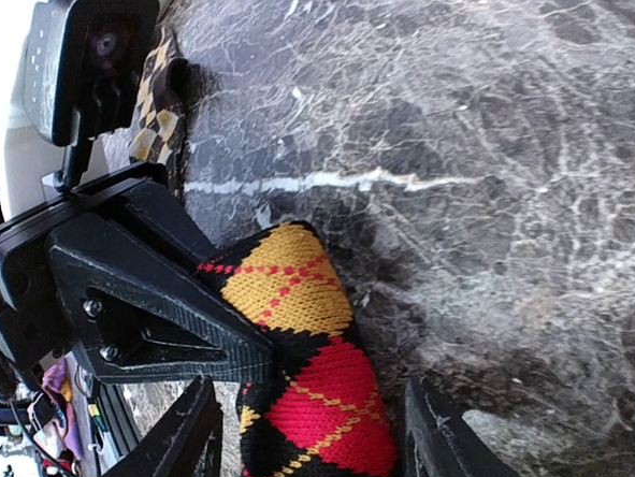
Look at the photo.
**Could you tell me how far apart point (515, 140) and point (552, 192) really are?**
1.7 centimeters

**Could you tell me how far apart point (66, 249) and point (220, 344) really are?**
5.4 centimeters

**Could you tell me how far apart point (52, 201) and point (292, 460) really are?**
12.1 centimeters

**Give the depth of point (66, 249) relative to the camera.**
9.1 centimeters

